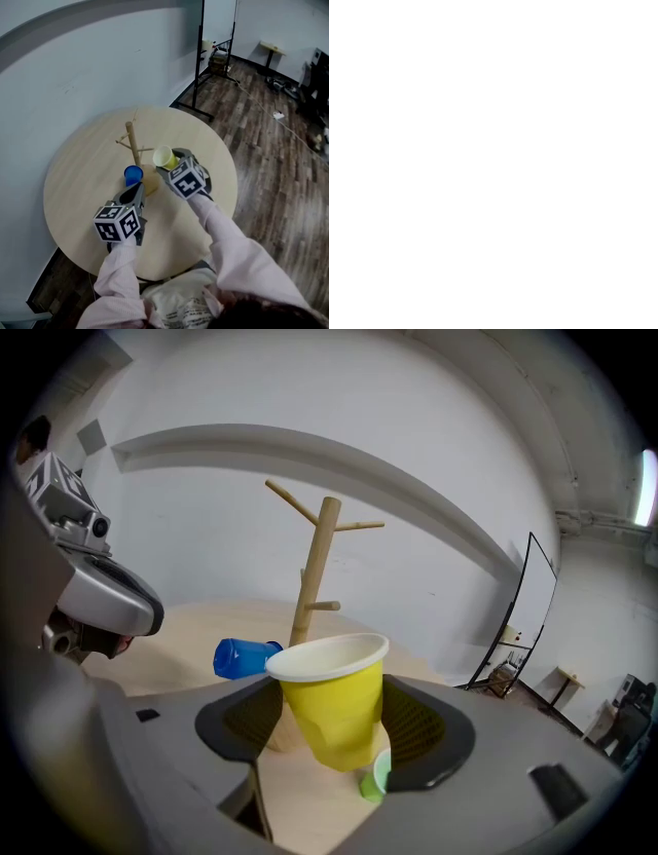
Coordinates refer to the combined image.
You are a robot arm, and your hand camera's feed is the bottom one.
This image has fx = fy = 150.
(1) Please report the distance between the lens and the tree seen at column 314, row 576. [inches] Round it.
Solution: 7 in
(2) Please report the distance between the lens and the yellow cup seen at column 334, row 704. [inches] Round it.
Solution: 3 in
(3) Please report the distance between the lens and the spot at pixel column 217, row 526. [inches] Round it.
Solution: 25 in
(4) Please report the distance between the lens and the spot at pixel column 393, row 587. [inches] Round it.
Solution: 34 in
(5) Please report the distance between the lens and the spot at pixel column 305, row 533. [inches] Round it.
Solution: 28 in
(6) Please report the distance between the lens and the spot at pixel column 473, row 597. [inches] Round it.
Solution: 40 in
